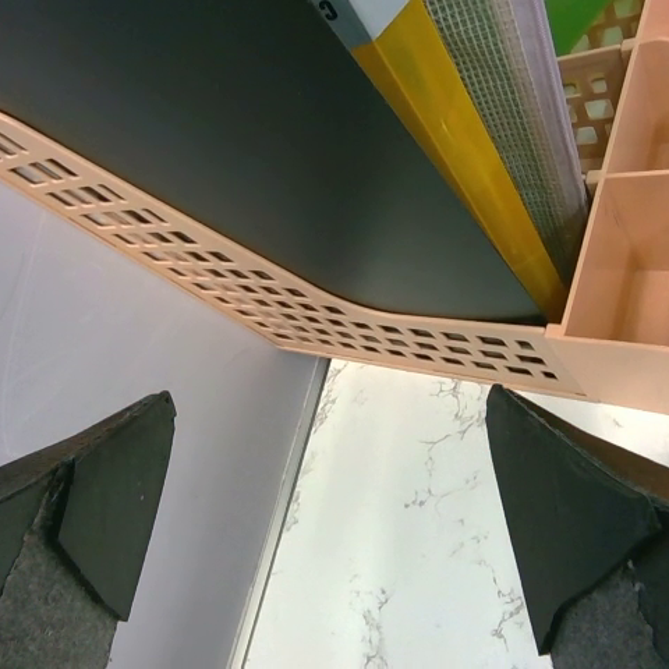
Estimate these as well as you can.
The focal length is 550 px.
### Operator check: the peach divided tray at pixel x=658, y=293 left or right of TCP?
right

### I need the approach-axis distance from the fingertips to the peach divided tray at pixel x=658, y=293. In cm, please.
12.9 cm

